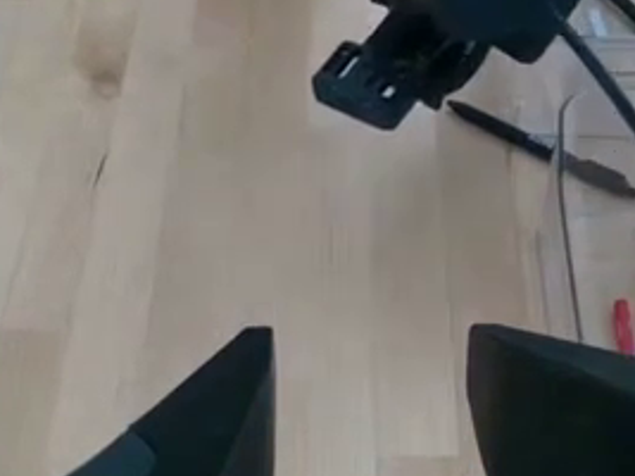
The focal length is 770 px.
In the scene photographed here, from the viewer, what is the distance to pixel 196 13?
2.063 feet

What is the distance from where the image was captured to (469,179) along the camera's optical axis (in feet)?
1.758

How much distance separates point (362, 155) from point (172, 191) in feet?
0.447

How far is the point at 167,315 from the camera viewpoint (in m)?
0.487

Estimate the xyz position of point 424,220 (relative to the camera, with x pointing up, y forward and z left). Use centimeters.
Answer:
(1.2, 51.9, -7.2)

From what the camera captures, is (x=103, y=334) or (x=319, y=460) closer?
(x=319, y=460)

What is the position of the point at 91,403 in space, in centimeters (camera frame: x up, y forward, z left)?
(-9.8, 45.7, 13.4)

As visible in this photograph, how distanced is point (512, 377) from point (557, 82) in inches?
20.81

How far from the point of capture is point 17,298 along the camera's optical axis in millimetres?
495

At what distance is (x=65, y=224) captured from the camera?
1.720 ft

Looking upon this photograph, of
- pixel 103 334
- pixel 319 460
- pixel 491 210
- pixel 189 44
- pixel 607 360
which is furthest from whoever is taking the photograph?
pixel 189 44

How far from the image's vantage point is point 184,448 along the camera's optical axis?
0.070 m

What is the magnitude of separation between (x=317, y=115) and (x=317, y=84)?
0.439 ft

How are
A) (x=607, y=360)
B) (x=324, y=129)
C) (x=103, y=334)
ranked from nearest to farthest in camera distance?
1. (x=607, y=360)
2. (x=103, y=334)
3. (x=324, y=129)

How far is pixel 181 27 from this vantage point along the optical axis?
621 mm

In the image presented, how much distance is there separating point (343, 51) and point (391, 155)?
0.129 m

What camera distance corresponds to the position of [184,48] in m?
0.608

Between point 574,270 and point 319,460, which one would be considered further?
point 574,270

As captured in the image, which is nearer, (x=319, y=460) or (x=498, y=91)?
(x=319, y=460)

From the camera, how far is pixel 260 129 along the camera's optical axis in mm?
563

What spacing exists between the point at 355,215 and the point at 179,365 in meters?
0.153

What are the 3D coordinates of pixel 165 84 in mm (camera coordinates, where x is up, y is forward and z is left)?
(118, 589, 117)

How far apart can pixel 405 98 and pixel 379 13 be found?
0.230 meters
